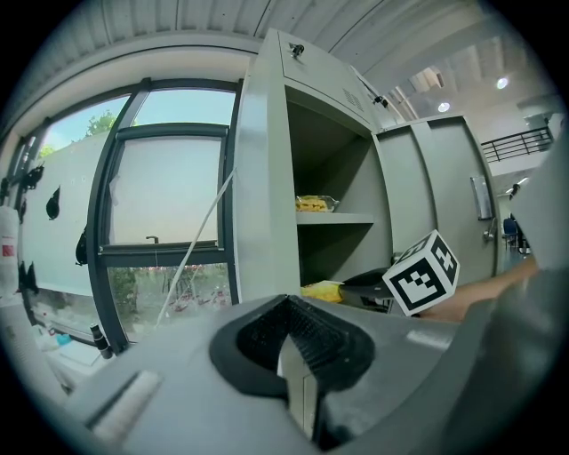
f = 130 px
1. Give a pixel on a packet, and its distance along the optical axis in cm.
<321, 291>, 24.3 cm
